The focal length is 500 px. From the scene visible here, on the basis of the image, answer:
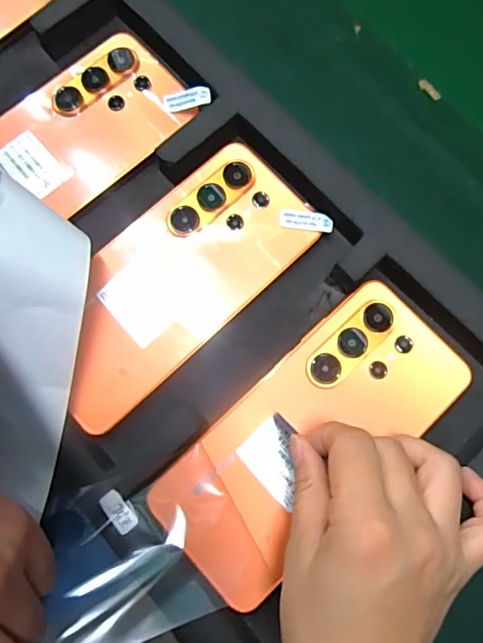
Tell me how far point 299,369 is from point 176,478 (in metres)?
0.085

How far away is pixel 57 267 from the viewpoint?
24.3 cm

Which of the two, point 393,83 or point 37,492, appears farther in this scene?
point 393,83

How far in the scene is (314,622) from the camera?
19.0 cm

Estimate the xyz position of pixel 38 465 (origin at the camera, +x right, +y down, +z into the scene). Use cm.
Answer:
(-9.6, 6.8, 24.2)

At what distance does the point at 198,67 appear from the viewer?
288 millimetres

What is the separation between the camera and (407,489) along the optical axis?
207mm

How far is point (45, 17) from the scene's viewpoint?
0.974ft

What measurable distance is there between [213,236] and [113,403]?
0.346 ft

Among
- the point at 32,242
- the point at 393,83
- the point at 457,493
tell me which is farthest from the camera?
the point at 393,83

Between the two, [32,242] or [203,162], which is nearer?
[32,242]

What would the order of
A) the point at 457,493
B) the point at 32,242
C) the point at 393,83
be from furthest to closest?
the point at 393,83, the point at 32,242, the point at 457,493

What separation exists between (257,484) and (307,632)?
0.251 feet

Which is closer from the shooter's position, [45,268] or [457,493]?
[457,493]

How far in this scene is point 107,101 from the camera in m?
0.297

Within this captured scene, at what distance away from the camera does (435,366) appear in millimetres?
262

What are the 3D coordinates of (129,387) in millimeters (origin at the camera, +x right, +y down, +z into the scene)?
(-59, 35, 267)

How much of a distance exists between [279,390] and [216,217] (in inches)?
4.05

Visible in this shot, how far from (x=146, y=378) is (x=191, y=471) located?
0.054m

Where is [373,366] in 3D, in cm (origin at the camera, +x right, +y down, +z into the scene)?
(7.1, 2.4, 26.4)

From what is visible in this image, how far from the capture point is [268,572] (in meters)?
0.247

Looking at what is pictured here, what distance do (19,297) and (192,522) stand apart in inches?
5.48

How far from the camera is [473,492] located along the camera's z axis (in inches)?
8.94
